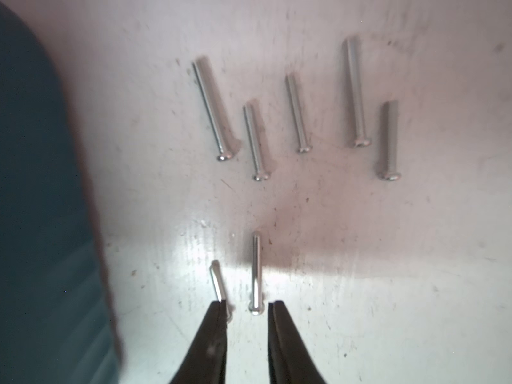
From where the fingers are now, what move reaches the screws? Give all three directions. Right by 19 mm, up by 74 mm and forward by 42 mm
